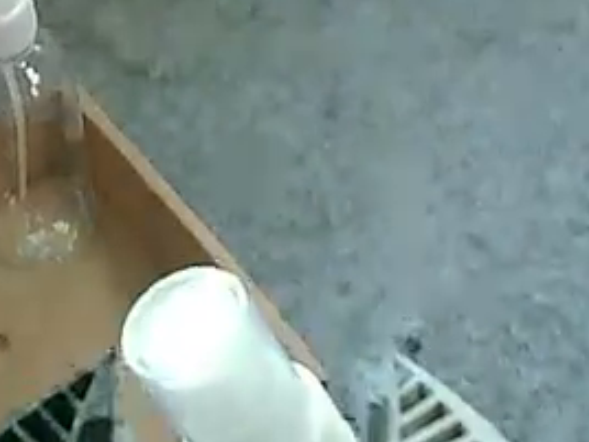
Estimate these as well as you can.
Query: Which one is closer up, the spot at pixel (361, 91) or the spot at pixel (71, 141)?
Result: spot at pixel (71, 141)
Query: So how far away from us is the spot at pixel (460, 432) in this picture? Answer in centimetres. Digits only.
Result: 10.8
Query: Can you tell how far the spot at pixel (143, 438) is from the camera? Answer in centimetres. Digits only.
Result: 32.2
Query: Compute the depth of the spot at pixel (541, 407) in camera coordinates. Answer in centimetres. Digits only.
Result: 34.6
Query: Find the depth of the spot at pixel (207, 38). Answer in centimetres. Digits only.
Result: 43.2
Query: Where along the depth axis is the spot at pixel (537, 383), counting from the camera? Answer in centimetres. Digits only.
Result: 35.1
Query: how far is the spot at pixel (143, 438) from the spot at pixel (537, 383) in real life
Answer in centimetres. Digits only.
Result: 13.4
